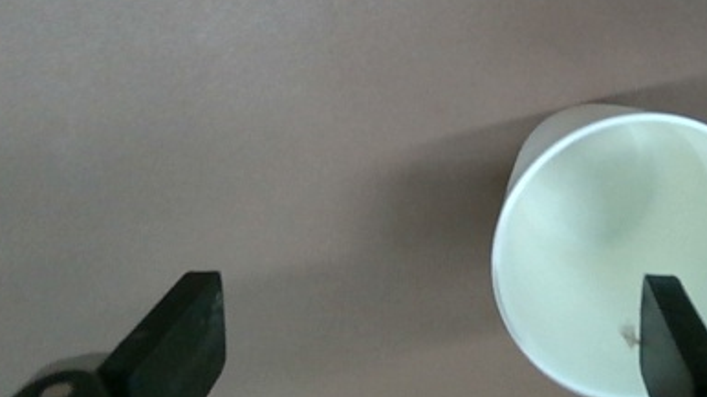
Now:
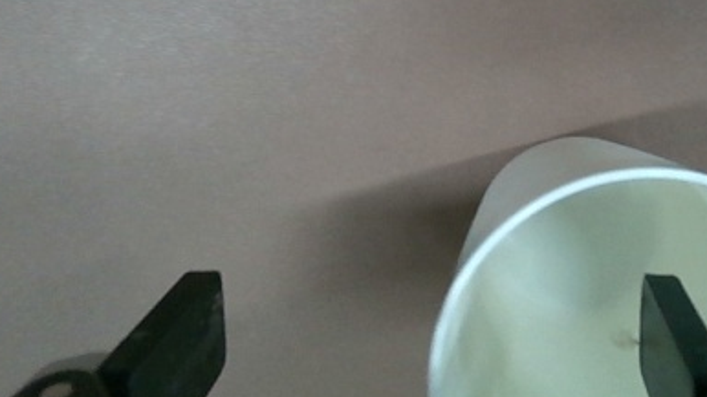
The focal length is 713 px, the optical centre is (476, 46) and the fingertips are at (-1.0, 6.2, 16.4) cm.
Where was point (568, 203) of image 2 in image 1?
[587, 151]
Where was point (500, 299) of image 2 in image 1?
[534, 231]
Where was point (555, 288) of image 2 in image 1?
[577, 226]
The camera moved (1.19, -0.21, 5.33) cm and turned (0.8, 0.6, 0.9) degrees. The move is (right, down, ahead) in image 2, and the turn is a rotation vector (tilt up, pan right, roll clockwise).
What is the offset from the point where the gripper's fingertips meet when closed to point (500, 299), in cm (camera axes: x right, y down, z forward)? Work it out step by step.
Same point in image 1: (534, 231)
Lens distortion: small
Corrected for the turn = (534, 231) rotated by (-0.8, -0.6, -0.9) degrees = (530, 241)
Shift in y = 241 − 299 = -58 px
Pixels from centre = 241 − 46 = 195 px
Depth = (focal length × move down − pixels from centre × move ahead) ÷ shift = (713 × (-0.21) − 195 × 5.33) ÷ (-58) = (-149.73 − 1039.35) ÷ (-58) = -1189.08 ÷ (-58) = 20.5 cm
Right of the camera = (x − centre x) × depth ÷ focal length = (500 − 476) × 20.5 ÷ 713 = 0.7 cm
Down from the camera = (y − centre y) × depth ÷ focal length = (299 − 46) × 20.5 ÷ 713 = 7.3 cm
Offset = (right, down, depth) − fingertips = (0.7, 7.3, 20.5) − (-1.0, 6.2, 16.4) = (1.7, 1.1, 4.1) cm
Is that point where the fingertips would close? no
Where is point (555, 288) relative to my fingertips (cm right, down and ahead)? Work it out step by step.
Same point in image 1: (577, 226)
Lens distortion: small
Corrected for the turn = (577, 226) rotated by (-0.8, -0.6, -0.9) degrees = (573, 235)
Shift in y = 235 − 288 = -53 px
Pixels from centre = 235 − 46 = 189 px
Depth = (focal length × move down − pixels from centre × move ahead) ÷ shift = (713 × (-0.21) − 189 × 5.33) ÷ (-53) = (-149.73 − 1007.37) ÷ (-53) = -1157.1 ÷ (-53) = 21.8 cm
Right of the camera = (x − centre x) × depth ÷ focal length = (555 − 476) × 21.8 ÷ 713 = 2.4 cm
Down from the camera = (y − centre y) × depth ÷ focal length = (288 − 46) × 21.8 ÷ 713 = 7.4 cm
Offset = (right, down, depth) − fingertips = (2.4, 7.4, 21.8) − (-1.0, 6.2, 16.4) = (3.4, 1.2, 5.4) cm
Is that point where the fingertips would close? no
